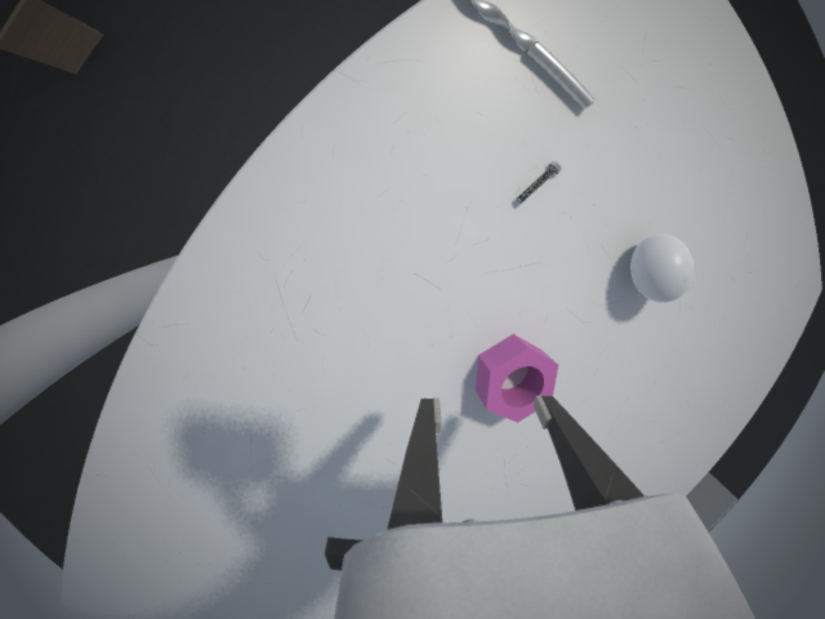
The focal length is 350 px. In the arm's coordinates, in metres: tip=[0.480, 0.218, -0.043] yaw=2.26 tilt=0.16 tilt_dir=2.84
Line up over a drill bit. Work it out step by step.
Drill bit: at (538, 53)
Where the gripper would land: (456, 350)
Offset right in the image ~ 0.037 m
Offset up in the image ~ 0.156 m
Image right, in the arm's axes = (cos(yaw), sin(yaw)) = (cos(2.26), sin(2.26)) = (-0.636, 0.772)
Image up, in the arm's axes = (-sin(yaw), cos(yaw)) = (-0.772, -0.636)
Move = offset right * image right + offset up * image up = 0.037 * (-0.636, 0.772) + 0.156 * (-0.772, -0.636) = (-0.144, -0.071) m
Target = tip + move = (0.480, 0.218) + (-0.144, -0.071) = (0.336, 0.147) m
Length of the move = sqrt((-0.144)**2 + (-0.071)**2) = 0.161 m
Already lined up (within 0.02 m)? 0.161 >= 0.02, so no
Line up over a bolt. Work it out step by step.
Bolt: at (540, 181)
Where the gripper would land: (456, 350)
Offset right in the image ~ 0.038 m
Offset up in the image ~ 0.089 m
Image right, in the arm's axes = (cos(yaw), sin(yaw)) = (cos(2.26), sin(2.26)) = (-0.636, 0.772)
Image up, in the arm's axes = (-sin(yaw), cos(yaw)) = (-0.772, -0.636)
Move = offset right * image right + offset up * image up = 0.038 * (-0.636, 0.772) + 0.089 * (-0.772, -0.636) = (-0.093, -0.027) m
Target = tip + move = (0.480, 0.218) + (-0.093, -0.027) = (0.387, 0.191) m
Length of the move = sqrt((-0.093)**2 + (-0.027)**2) = 0.097 m
Already lined up (within 0.02 m)? 0.097 >= 0.02, so no
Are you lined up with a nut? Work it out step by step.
Nut: at (505, 363)
Where the gripper would land: (456, 350)
Offset right in the image ~ 0.020 m
Offset up in the image ~ 0.000 m
Image right, in the arm's axes = (cos(yaw), sin(yaw)) = (cos(2.26), sin(2.26)) = (-0.636, 0.772)
Image up, in the arm's axes = (-sin(yaw), cos(yaw)) = (-0.772, -0.636)
Move = offset right * image right + offset up * image up = 0.020 * (-0.636, 0.772) + 0.000 * (-0.772, -0.636) = (-0.013, 0.015) m
Target = tip + move = (0.480, 0.218) + (-0.013, 0.015) = (0.467, 0.233) m
Length of the move = sqrt((-0.013)**2 + 0.015**2) = 0.01985 m
Lined up (within 0.02 m)? 0.01985 < 0.02, so yes
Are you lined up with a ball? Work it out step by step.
Ball: at (661, 268)
Where the gripper would land: (456, 350)
Offset right in the image ~ 0.102 m
Offset up in the image ~ 0.051 m
Image right, in the arm's axes = (cos(yaw), sin(yaw)) = (cos(2.26), sin(2.26)) = (-0.636, 0.772)
Image up, in the arm's axes = (-sin(yaw), cos(yaw)) = (-0.772, -0.636)
Move = offset right * image right + offset up * image up = 0.102 * (-0.636, 0.772) + 0.051 * (-0.772, -0.636) = (-0.104, 0.046) m
Target = tip + move = (0.480, 0.218) + (-0.104, 0.046) = (0.376, 0.264) m
Length of the move = sqrt((-0.104)**2 + 0.046**2) = 0.114 m
Lined up (within 0.02 m)? 0.114 >= 0.02, so no
